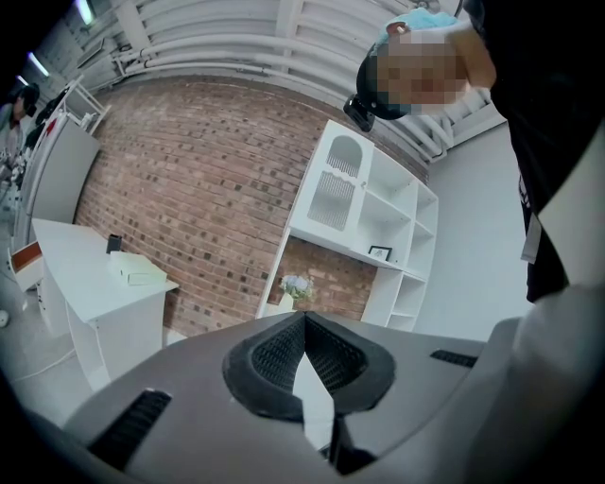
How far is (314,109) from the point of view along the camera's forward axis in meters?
0.964

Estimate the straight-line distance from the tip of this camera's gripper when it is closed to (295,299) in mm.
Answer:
613

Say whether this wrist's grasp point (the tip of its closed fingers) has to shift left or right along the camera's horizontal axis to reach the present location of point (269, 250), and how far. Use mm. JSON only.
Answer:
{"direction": "left", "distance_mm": 218}

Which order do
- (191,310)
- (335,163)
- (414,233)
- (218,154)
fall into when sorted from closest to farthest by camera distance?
1. (335,163)
2. (191,310)
3. (218,154)
4. (414,233)

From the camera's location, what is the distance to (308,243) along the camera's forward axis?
0.901m

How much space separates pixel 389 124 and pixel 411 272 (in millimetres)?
1272

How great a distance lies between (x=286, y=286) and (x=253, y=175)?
70.7 cm

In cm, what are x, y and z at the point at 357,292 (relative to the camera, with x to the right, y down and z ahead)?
(39.1, 38.4, 97.4)

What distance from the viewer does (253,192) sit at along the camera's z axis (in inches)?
32.88

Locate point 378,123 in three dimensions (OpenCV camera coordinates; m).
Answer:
(0.710, -1.124, 1.046)

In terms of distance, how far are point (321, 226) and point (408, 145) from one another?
4.909ft

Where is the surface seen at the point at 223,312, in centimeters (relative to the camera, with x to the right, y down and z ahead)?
(-50.2, 44.8, 75.9)

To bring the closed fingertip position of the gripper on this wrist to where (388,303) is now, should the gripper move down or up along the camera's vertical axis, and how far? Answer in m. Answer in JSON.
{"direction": "down", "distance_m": 0.320}

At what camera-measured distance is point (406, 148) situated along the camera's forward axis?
1190mm

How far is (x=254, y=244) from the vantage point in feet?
2.714

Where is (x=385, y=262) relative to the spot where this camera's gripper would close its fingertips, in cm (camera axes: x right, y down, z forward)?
(42.2, 6.4, 58.6)

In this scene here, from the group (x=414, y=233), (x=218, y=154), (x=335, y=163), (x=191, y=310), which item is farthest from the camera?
(x=414, y=233)

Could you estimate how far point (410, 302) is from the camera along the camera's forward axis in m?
0.815

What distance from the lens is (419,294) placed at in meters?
0.779

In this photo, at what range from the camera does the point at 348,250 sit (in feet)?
2.318

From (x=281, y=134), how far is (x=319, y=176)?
606 mm

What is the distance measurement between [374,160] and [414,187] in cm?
32.8

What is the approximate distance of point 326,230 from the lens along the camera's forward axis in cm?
59.7

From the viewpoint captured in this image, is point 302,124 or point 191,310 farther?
point 302,124

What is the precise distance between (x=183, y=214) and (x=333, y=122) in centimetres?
102.8

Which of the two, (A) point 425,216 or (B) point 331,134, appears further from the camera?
(A) point 425,216
